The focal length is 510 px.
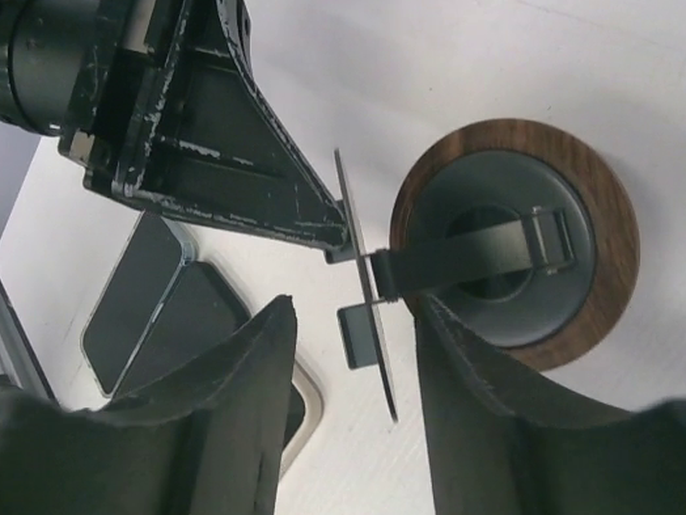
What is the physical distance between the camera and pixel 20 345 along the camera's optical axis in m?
0.533

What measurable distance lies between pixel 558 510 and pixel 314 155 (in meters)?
0.286

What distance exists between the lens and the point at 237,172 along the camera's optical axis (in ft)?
0.651

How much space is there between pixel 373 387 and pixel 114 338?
24.3 centimetres

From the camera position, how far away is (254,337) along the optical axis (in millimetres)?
110

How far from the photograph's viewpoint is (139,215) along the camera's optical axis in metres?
0.414

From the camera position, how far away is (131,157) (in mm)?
184

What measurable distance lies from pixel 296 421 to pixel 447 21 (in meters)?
0.235

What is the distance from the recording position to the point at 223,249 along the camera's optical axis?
0.361 meters

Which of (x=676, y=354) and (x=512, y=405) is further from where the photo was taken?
(x=676, y=354)

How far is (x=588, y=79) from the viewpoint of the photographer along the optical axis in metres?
0.224

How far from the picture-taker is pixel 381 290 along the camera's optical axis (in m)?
0.178

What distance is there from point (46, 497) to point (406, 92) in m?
0.274

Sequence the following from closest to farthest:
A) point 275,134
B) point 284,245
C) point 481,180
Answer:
point 481,180
point 275,134
point 284,245

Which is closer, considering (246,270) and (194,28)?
(194,28)

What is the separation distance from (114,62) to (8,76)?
47 mm

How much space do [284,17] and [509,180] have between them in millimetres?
251

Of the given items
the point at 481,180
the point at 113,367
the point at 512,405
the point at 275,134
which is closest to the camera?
the point at 512,405

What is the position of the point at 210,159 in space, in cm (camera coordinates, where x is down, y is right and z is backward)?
(-3.8, -5.1, -19.6)

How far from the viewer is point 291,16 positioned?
13.76 inches

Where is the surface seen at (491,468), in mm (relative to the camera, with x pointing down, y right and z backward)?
(26, 18, -63)

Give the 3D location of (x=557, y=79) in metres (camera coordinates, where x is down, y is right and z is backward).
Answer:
(-0.083, 0.100, -0.233)

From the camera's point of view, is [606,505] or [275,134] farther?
[275,134]
